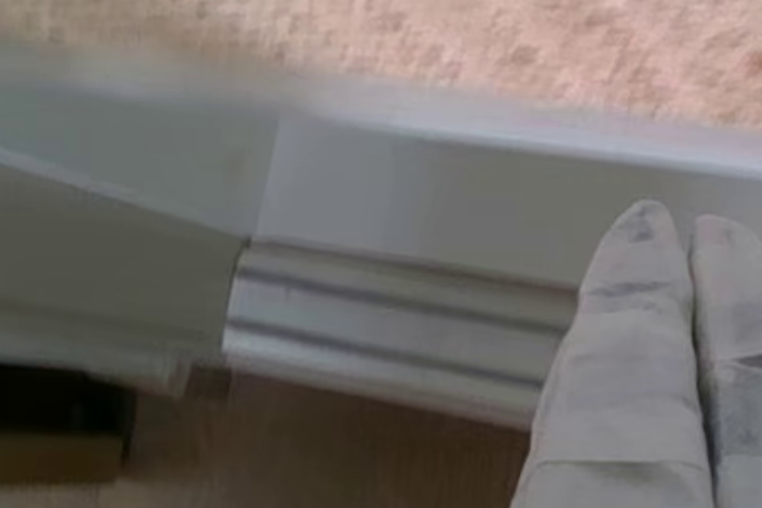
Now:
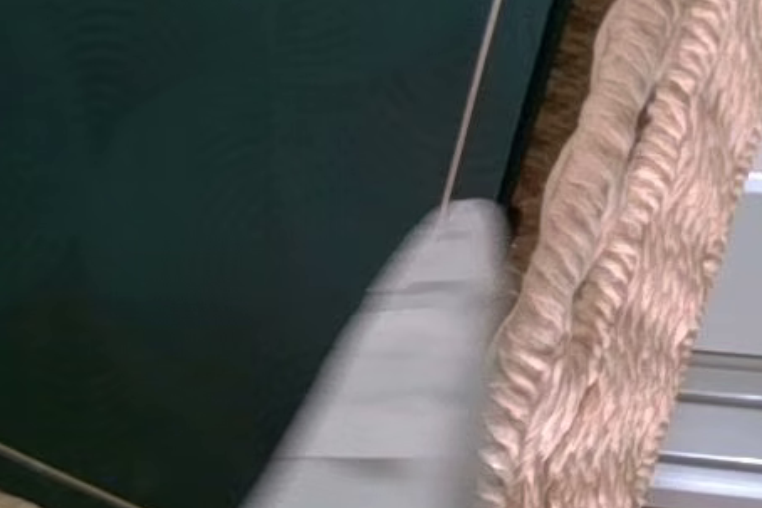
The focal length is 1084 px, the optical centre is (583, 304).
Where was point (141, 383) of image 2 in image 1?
hidden
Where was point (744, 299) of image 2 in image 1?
out of view
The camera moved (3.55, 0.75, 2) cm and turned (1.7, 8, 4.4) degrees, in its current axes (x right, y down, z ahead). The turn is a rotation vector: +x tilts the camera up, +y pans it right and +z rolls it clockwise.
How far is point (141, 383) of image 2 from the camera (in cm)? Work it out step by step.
Match in image 1: hidden, so can't triangulate
Estimated depth ≈ 24.4 cm
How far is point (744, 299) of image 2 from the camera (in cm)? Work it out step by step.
Match in image 1: out of view, so can't triangulate
Estimated depth ≈ 72.3 cm
